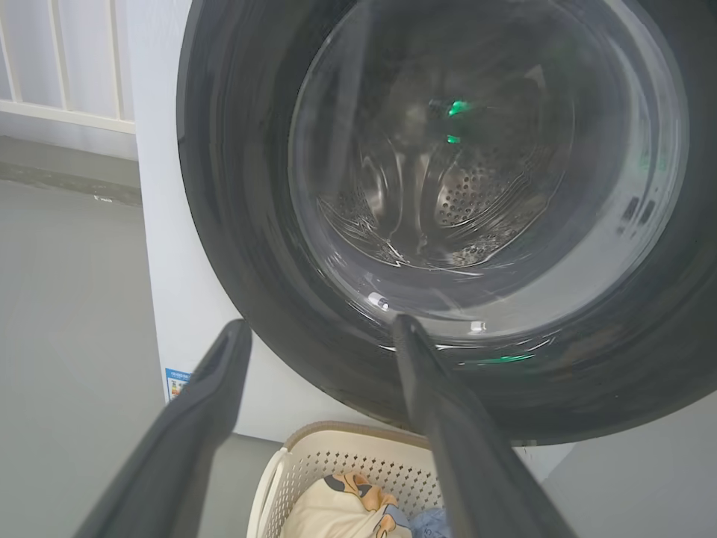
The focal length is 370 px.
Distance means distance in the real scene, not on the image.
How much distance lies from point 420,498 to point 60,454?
20.47 inches

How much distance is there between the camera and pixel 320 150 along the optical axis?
0.37m

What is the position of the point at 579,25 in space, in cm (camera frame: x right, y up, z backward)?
(17.6, 19.4, -30.6)

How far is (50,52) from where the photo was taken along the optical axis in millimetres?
1115

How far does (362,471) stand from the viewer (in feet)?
1.62

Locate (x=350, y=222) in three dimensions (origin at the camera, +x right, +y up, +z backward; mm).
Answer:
(-8, 50, -410)

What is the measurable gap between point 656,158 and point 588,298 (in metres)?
0.15

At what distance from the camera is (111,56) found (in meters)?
1.12

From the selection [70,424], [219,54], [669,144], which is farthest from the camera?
[70,424]

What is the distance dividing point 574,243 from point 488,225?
8.8 centimetres

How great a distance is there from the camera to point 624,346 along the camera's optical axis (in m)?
0.37

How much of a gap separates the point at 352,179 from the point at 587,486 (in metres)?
0.65

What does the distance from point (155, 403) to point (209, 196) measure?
0.43 metres

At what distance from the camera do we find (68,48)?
3.647ft

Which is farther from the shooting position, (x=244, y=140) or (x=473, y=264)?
(x=473, y=264)

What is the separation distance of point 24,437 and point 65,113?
1.18 metres

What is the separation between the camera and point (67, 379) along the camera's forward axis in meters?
0.59

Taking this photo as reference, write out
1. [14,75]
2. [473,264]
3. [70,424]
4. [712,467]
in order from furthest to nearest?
[14,75] → [712,467] → [70,424] → [473,264]

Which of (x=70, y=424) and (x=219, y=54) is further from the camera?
(x=70, y=424)

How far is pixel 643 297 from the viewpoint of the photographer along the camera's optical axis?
1.158ft

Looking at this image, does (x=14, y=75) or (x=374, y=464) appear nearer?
(x=374, y=464)

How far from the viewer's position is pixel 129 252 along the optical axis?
3.214 ft

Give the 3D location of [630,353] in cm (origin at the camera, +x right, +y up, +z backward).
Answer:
(26.5, -8.3, -36.7)
